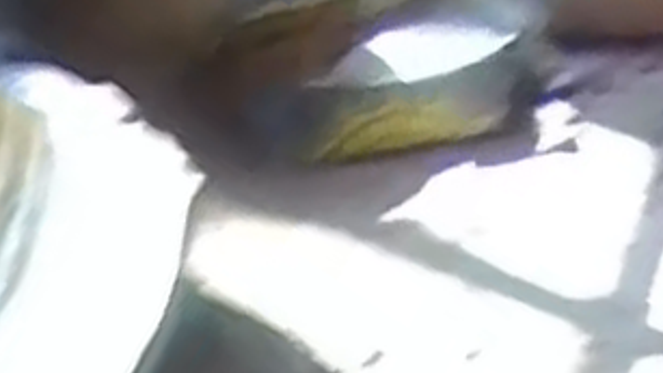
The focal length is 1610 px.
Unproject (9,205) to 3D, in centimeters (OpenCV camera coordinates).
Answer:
(-22.2, 1.3, 109.6)

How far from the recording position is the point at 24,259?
42.98 inches

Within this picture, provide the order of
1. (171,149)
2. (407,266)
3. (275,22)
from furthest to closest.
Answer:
1. (275,22)
2. (407,266)
3. (171,149)

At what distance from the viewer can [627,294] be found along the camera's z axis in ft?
3.850

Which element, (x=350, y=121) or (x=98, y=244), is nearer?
(x=98, y=244)

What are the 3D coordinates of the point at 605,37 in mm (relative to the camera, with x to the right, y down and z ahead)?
(227, -124, 1370)

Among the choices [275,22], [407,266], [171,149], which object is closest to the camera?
[171,149]

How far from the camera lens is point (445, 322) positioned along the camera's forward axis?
1144 mm

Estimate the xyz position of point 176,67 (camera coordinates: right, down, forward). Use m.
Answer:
(-0.123, -0.094, 1.274)

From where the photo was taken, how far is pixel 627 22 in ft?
4.538

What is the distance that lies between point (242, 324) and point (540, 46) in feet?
1.377

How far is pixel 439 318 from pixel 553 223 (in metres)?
0.134

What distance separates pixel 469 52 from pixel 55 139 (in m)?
0.375

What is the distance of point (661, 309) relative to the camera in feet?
3.833

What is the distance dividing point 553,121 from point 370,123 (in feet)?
0.486

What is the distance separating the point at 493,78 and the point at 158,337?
0.411m

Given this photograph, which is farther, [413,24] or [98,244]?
[413,24]

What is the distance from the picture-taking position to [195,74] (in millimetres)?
1267

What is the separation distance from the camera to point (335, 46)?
1.309 meters

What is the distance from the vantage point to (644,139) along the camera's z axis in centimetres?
128.1

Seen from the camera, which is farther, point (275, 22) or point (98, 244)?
point (275, 22)

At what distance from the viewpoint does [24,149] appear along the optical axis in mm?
1090

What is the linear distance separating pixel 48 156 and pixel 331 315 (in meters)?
0.229
